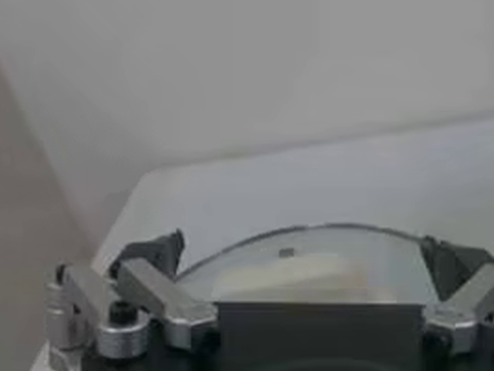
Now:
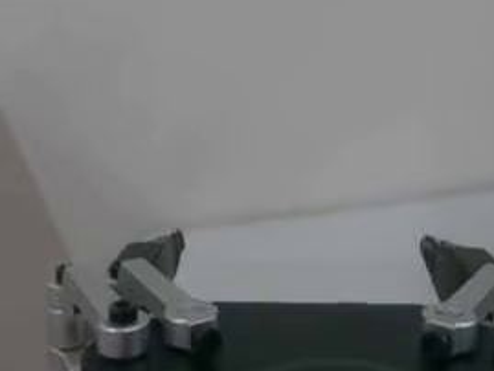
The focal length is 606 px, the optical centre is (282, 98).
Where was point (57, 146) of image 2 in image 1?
[50, 86]
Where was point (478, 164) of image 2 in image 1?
[465, 94]
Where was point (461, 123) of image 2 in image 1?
[449, 54]
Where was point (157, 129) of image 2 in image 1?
[148, 66]
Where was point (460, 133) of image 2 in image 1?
[447, 63]
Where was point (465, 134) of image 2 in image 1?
[453, 65]
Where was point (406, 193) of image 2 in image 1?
[395, 124]
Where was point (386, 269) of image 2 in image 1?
[375, 193]
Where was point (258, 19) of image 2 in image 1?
out of view
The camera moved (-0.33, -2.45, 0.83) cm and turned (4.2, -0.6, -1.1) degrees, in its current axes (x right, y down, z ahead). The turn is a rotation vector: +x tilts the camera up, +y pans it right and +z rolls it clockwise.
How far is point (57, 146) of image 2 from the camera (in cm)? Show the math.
In image 1: (50, 86)
Lens distortion: small
With the camera's turn undone = (50, 86) rotated by (-4.2, 0.6, 1.1) degrees = (57, 126)
Shift in y = 126 - 146 = -20 px
Pixels from centre = 126 - 98 = 28 px
Depth = (focal length * move down - pixels from centre * move ahead) / shift = (606 * (-2.45) - 28 * 0.83) / (-20) = (-1484.7 - 23.24) / (-20) = -1507.94 / (-20) = 75.4 cm
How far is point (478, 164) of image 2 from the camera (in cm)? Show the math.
In image 1: (465, 94)
Lens distortion: small
With the camera's turn undone = (465, 94) rotated by (-4.2, 0.6, 1.1) degrees = (472, 142)
Shift in y = 142 - 164 = -22 px
Pixels from centre = 142 - 98 = 44 px
Depth = (focal length * move down - pixels from centre * move ahead) / shift = (606 * (-2.45) - 44 * 0.83) / (-22) = (-1484.7 - 36.52) / (-22) = -1521.22 / (-22) = 69.1 cm
